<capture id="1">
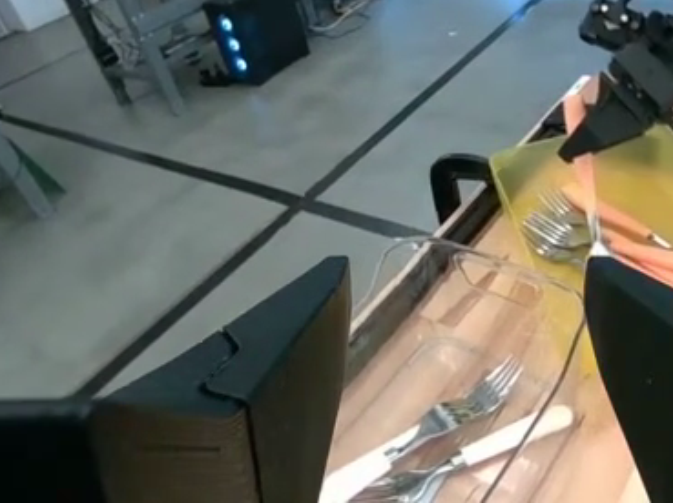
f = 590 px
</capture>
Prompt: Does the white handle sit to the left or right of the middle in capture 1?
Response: right

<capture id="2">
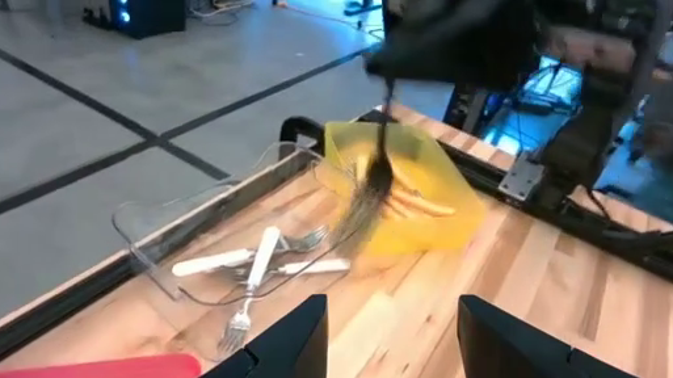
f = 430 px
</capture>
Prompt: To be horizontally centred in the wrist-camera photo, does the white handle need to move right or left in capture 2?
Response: right

